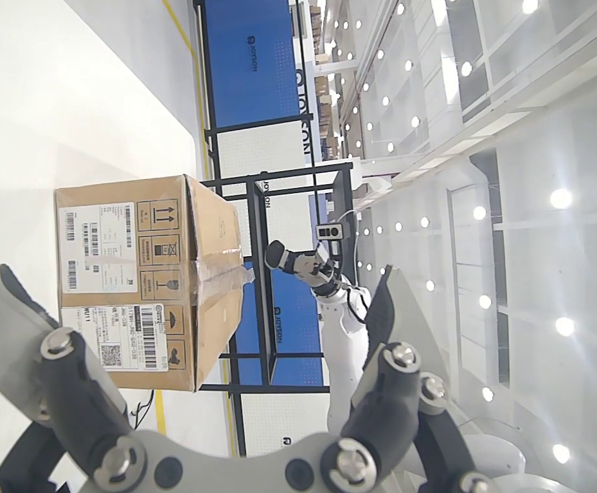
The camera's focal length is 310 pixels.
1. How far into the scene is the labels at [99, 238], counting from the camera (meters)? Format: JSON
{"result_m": 0.31}
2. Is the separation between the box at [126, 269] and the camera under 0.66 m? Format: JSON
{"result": true}
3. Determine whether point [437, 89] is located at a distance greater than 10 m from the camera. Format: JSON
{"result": false}
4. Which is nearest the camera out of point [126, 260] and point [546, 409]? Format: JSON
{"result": "point [126, 260]"}
